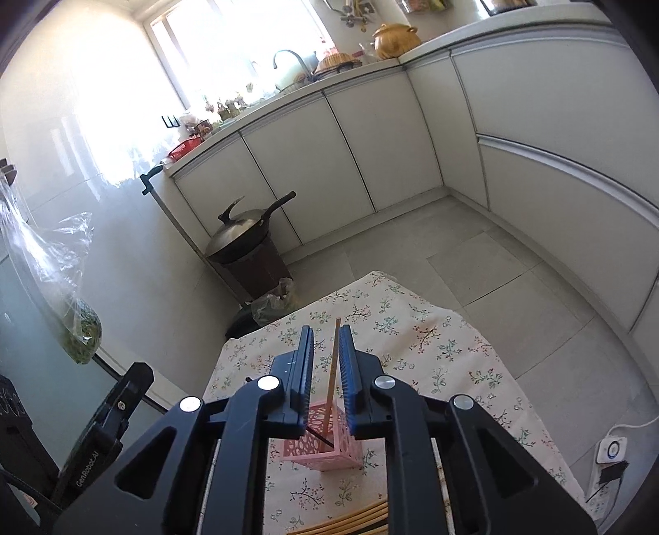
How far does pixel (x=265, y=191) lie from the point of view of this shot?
111.0 cm

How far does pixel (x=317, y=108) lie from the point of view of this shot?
93.0 cm

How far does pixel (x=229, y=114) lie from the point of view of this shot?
134.1 cm

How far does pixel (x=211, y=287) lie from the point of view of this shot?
105.4 cm

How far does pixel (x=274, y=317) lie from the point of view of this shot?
89.1 cm

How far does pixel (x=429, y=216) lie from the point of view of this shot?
117.0 cm

